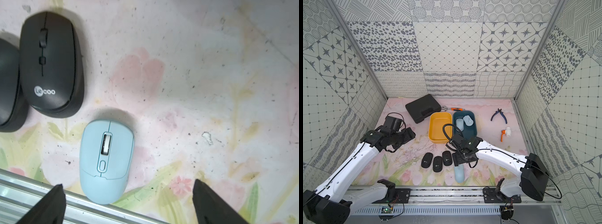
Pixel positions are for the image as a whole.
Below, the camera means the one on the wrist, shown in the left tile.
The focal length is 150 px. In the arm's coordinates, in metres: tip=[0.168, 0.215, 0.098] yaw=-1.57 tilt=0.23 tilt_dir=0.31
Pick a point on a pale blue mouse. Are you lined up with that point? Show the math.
Pale blue mouse: pixel (106, 160)
Going straight down, the gripper lands at: (133, 142)
Error right in the picture ≈ -0.027 m
Error up in the picture ≈ -0.014 m
Picture right, in the arm's axes = (cos(yaw), sin(yaw)) = (cos(-1.57), sin(-1.57)) = (0.001, -1.000)
Picture up, in the arm's axes = (-sin(yaw), cos(yaw)) = (1.000, 0.001)
Move = error right × picture right + error up × picture up = -0.027 × (0.001, -1.000) + (-0.014) × (1.000, 0.001) = (-0.014, 0.027) m
Goal = tip + move = (0.168, 0.215) + (-0.014, 0.027) = (0.154, 0.242) m
Distance to move = √((-0.014)² + 0.027²) = 0.030 m
Lined up (within 0.02 m)? 0.030 ≥ 0.02, so no
